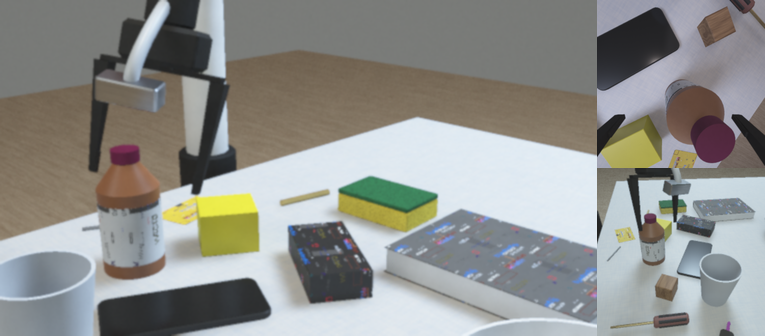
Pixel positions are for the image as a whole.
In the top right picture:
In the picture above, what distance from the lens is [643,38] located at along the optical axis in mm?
167

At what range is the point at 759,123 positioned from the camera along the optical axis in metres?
1.212

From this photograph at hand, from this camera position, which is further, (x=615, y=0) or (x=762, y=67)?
(x=762, y=67)

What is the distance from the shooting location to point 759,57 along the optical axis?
0.219m

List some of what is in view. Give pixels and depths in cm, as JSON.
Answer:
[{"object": "screwdriver", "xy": [746, 8], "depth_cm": 18.0}, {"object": "box", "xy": [634, 145], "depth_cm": 14.7}, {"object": "phone", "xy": [633, 47], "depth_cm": 16.7}, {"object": "block", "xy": [716, 26], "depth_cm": 15.4}, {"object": "bottle", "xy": [698, 120], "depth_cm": 7.9}]

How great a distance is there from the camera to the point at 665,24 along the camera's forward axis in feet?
0.559

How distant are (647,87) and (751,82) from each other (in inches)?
8.71

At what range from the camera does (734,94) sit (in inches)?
8.72

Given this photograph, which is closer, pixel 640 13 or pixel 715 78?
pixel 640 13

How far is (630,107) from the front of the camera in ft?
0.613

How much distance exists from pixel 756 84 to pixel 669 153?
242 millimetres

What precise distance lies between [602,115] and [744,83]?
0.285 m

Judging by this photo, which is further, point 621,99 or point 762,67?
point 762,67

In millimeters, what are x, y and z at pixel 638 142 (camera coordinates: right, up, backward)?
(-62, -85, -148)

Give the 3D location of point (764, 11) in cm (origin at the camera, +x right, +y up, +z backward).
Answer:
(17.1, 14.7, -20.7)

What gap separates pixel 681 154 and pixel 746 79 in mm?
215

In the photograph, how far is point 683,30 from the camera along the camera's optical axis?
0.184 metres

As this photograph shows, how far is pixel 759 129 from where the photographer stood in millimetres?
1223
